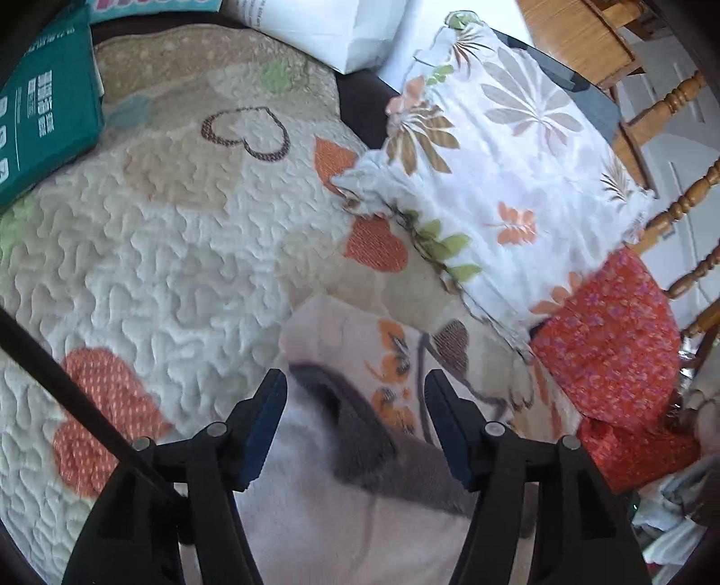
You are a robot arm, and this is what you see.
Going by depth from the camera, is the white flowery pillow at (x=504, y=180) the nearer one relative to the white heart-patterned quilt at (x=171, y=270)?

No

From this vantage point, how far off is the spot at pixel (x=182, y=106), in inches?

Around 8.1 in

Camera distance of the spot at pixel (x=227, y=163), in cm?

Around 22.4 cm

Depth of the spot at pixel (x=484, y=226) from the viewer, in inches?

Around 13.0 in

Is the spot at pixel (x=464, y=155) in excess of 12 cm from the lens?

Yes

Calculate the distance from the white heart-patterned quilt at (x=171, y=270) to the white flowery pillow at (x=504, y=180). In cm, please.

Around 39.0 cm

